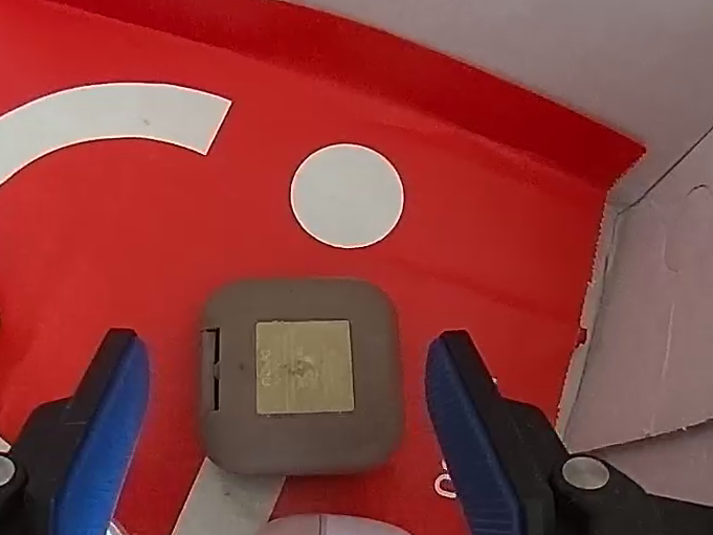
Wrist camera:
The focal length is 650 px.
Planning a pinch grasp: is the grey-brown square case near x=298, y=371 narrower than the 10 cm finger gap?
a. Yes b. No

a

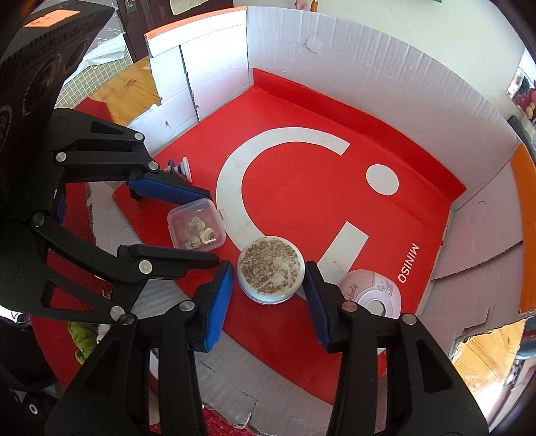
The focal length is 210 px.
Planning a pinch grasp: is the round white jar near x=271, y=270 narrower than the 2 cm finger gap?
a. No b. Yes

a

